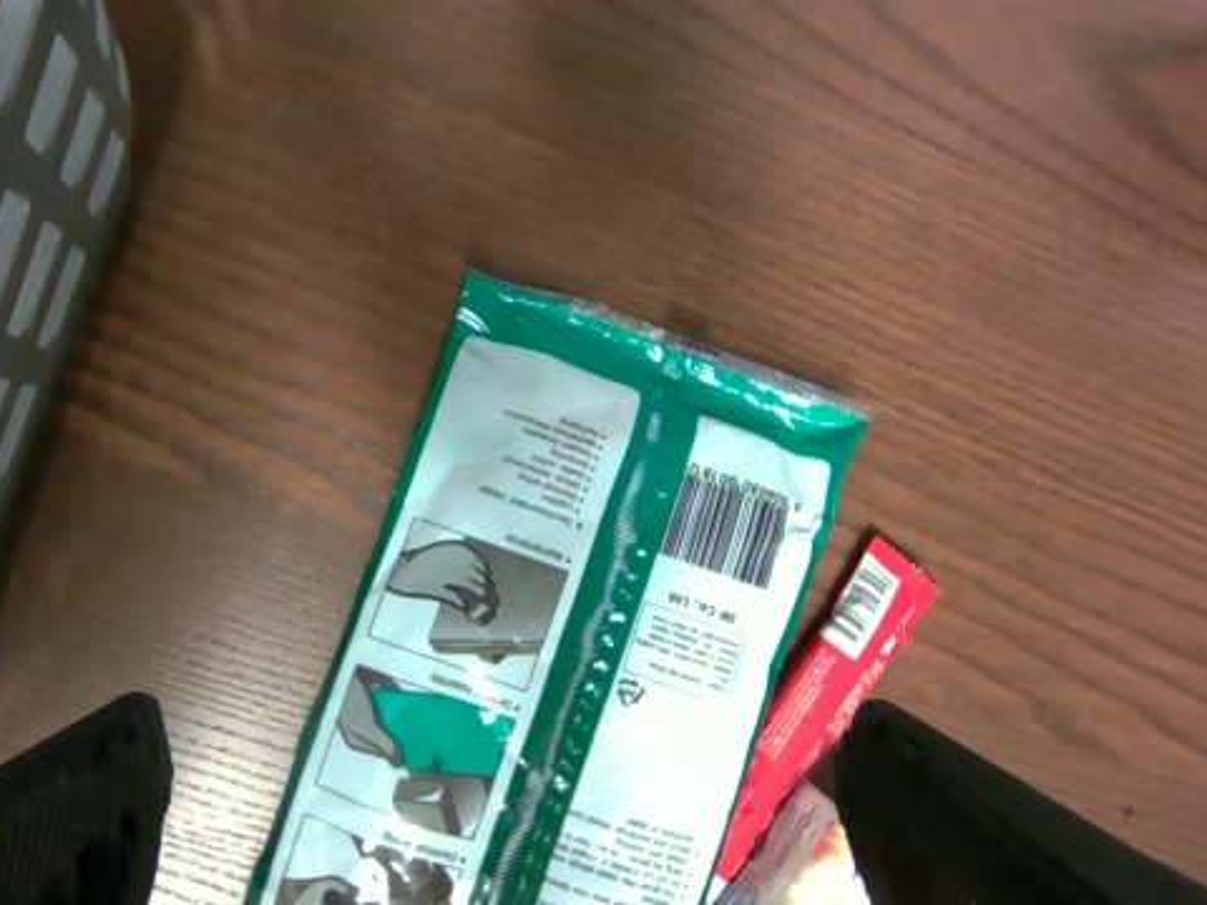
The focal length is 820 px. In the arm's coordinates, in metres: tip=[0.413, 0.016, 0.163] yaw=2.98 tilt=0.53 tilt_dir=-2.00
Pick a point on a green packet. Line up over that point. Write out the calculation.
Green packet: at (534, 725)
Where the gripper would land: (416, 593)
Error right in the picture ≈ 0.036 m
Error up in the picture ≈ -0.040 m
Picture right, in the arm's axes = (cos(yaw), sin(yaw)) = (cos(2.98), sin(2.98)) = (-0.987, 0.161)
Picture up, in the arm's axes = (-sin(yaw), cos(yaw)) = (-0.161, -0.987)
Move = error right × picture right + error up × picture up = 0.036 × (-0.987, 0.161) + (-0.040) × (-0.161, -0.987) = (-0.029, 0.045) m
New position = tip + move = (0.413, 0.016) + (-0.029, 0.045) = (0.384, 0.061) m
Length of the move = √((-0.029)² + 0.045²) = 0.054 m
Lined up before the move (within 0.02 m)? 0.054 ≥ 0.02, so no
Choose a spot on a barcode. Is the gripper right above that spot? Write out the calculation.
Barcode: at (730, 516)
Where the gripper would land: (416, 593)
Error right in the picture ≈ 0.098 m
Error up in the picture ≈ 0.024 m
Picture right, in the arm's axes = (cos(yaw), sin(yaw)) = (cos(2.98), sin(2.98)) = (-0.987, 0.161)
Picture up, in the arm's axes = (-sin(yaw), cos(yaw)) = (-0.161, -0.987)
Move = error right × picture right + error up × picture up = 0.098 × (-0.987, 0.161) + 0.024 × (-0.161, -0.987) = (-0.101, -0.008) m
New position = tip + move = (0.413, 0.016) + (-0.101, -0.008) = (0.312, 0.008) m
Length of the move = √((-0.101)² + (-0.008)²) = 0.101 m
Lined up (within 0.02 m)? 0.101 ≥ 0.02, so no
